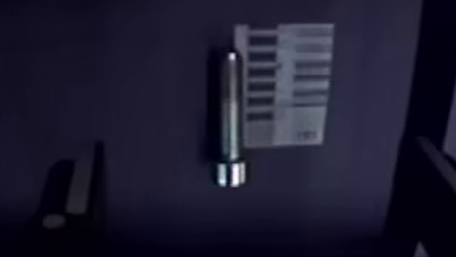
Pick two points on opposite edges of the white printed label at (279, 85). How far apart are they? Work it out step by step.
Actual span: about 3.2 cm
Edge pixels: (244, 85), (330, 85)
Span in the image = 330 - 244 = 86 px
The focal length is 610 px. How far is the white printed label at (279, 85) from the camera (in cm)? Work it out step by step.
Depth = focal length * actual span / span in the image = 610 * 3.2 / 86 = 22.7 cm
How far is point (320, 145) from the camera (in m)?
0.230
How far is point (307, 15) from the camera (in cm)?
20.7
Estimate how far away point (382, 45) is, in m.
0.211
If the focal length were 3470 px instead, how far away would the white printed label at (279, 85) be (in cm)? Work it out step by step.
Depth = focal length * actual span / span in the image = 3470 * 3.2 / 86 = 129.1 cm
